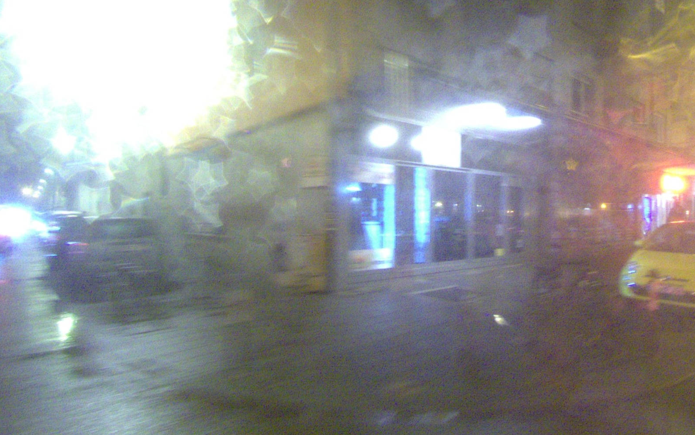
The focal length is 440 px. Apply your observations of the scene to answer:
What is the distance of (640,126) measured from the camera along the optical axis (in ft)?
47.3

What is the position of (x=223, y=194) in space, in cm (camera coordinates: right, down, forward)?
(-344, -62, 1226)

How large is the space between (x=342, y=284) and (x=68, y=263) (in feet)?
17.0

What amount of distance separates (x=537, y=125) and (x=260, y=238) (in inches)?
285

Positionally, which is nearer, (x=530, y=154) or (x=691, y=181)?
(x=530, y=154)

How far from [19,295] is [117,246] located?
6.06 feet

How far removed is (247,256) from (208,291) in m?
2.95

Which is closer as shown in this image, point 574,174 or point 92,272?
point 92,272

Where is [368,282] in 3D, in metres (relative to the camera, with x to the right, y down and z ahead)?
(0.42, 1.25, 8.73)

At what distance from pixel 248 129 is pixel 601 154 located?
1236 cm

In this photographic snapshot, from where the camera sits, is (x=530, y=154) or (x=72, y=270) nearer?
(x=72, y=270)

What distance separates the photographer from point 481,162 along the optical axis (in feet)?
35.6

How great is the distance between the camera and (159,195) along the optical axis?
860 inches

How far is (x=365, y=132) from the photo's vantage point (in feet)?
28.4

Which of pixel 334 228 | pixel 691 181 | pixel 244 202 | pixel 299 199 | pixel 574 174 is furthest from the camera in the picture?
pixel 691 181

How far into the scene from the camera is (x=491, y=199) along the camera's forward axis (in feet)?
45.0

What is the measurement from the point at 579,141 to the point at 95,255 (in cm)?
1277

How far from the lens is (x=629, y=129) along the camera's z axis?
554 inches

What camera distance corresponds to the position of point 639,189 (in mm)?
17907

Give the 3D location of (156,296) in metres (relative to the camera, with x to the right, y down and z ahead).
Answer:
(-3.40, 1.36, 7.90)

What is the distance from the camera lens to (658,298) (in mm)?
6819

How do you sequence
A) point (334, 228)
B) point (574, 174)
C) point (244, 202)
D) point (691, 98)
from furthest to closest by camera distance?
point (691, 98)
point (574, 174)
point (244, 202)
point (334, 228)

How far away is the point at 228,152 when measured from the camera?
39.2ft
